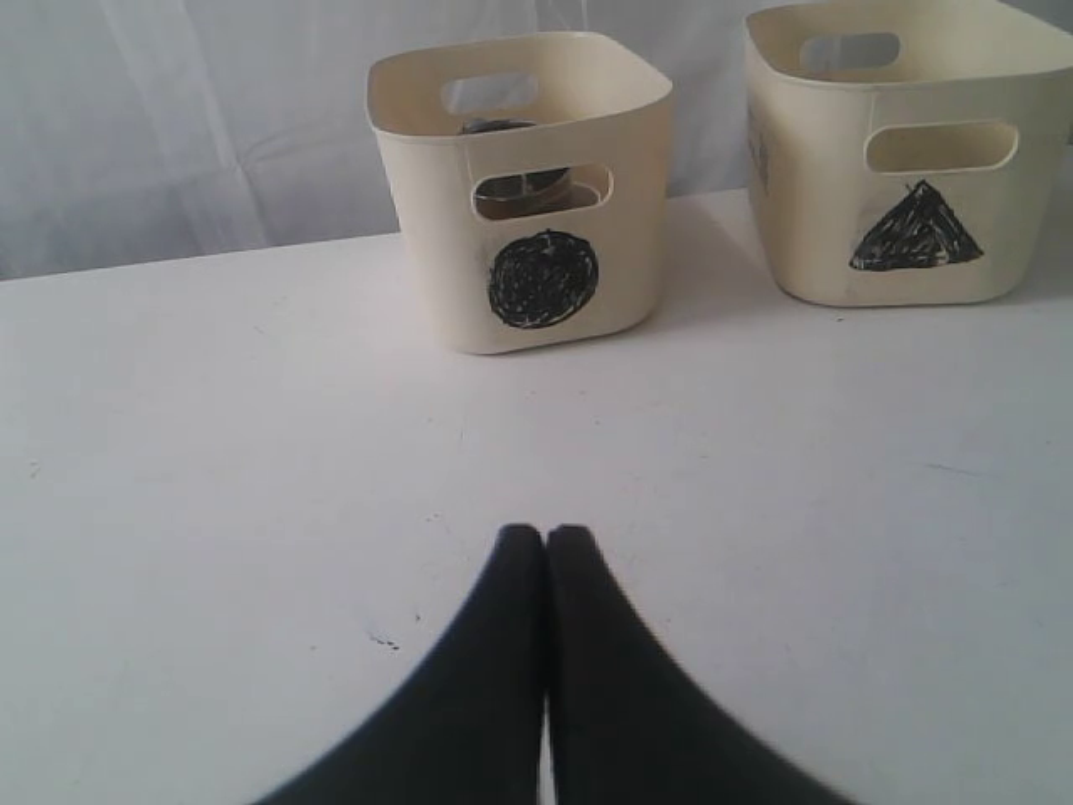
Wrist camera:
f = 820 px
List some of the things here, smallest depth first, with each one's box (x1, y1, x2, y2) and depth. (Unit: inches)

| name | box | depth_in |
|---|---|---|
| beige storage bin | [367, 32, 671, 354] | 18.5 |
| black round object | [461, 119, 570, 201] | 18.9 |
| black round object | [488, 230, 599, 329] | 19.3 |
| beige storage bin | [746, 0, 1073, 305] | 20.7 |

